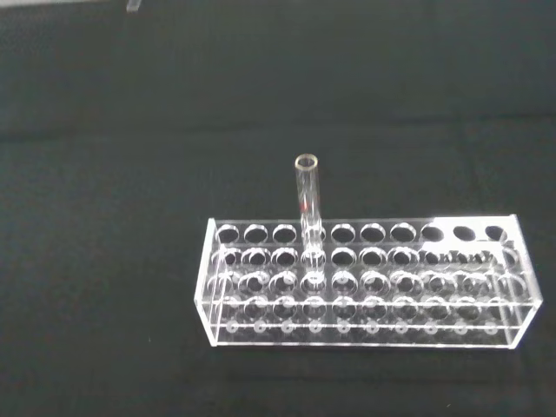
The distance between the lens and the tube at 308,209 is 40.7cm.
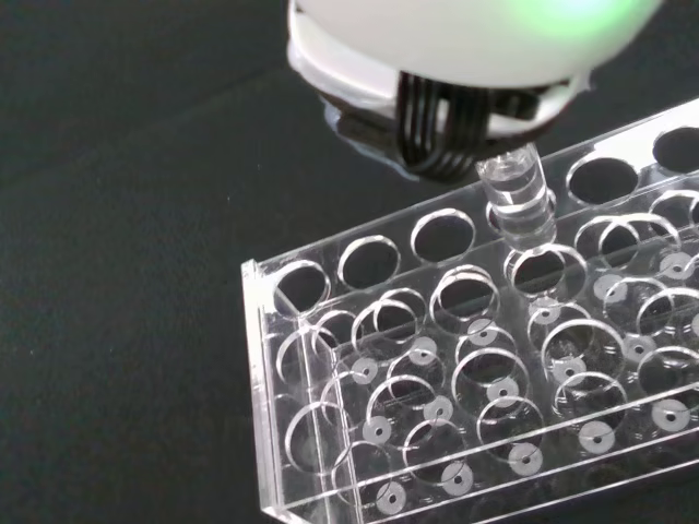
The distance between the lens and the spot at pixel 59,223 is 38.5cm.
